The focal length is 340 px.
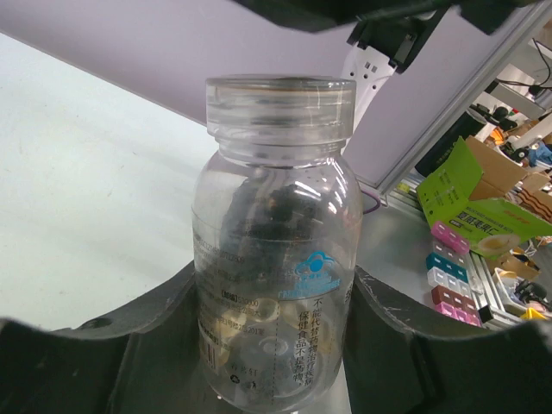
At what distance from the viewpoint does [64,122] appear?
55.4 cm

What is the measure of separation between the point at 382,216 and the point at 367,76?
1.270 ft

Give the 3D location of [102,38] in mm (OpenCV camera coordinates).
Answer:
(-358, -346, 675)

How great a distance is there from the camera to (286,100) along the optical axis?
0.274 ft

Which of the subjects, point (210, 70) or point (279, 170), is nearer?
point (279, 170)

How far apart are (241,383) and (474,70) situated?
0.742m

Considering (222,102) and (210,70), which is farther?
(210,70)

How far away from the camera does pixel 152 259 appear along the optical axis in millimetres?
457

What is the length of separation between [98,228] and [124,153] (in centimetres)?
16.4

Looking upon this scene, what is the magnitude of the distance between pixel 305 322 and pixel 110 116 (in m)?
0.635

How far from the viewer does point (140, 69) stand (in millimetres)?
709

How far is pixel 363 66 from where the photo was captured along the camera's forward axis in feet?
1.452

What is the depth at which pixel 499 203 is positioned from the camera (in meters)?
0.712

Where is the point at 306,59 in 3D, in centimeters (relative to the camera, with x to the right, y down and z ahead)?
(5.5, -29.8, 66.3)

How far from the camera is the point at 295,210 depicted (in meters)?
0.090

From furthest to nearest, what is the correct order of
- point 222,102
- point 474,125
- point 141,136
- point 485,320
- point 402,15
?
1. point 474,125
2. point 485,320
3. point 141,136
4. point 402,15
5. point 222,102

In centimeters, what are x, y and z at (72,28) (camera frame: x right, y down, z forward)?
(-41.5, -36.3, 66.9)

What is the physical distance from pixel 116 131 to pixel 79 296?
31.7 cm

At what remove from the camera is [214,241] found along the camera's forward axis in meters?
0.095

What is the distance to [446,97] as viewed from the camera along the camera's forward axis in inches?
27.00

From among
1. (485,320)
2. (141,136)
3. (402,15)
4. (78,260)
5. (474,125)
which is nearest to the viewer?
(402,15)

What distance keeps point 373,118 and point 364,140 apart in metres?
0.054

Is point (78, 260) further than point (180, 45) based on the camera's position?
No
